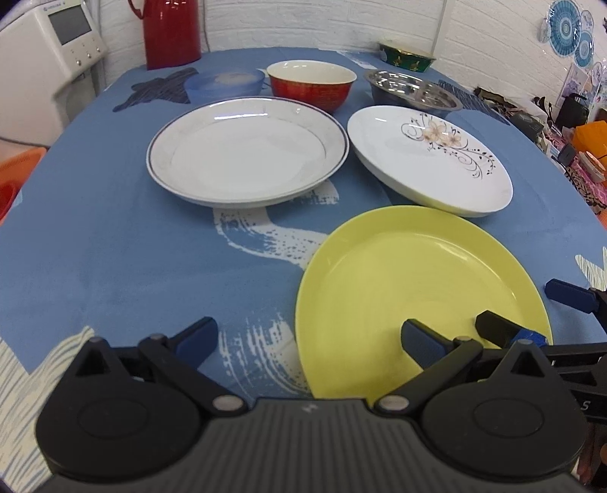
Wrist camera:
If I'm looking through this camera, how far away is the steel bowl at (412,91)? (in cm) That's 36.1cm.
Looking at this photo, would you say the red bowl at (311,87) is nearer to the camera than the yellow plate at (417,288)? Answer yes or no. no
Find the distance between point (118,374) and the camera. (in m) The camera is 0.062m from point (118,374).
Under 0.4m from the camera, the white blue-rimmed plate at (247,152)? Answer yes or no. yes
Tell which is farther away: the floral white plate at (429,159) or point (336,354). My answer is the floral white plate at (429,159).
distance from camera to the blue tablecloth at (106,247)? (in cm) Estimated at 17.5cm.
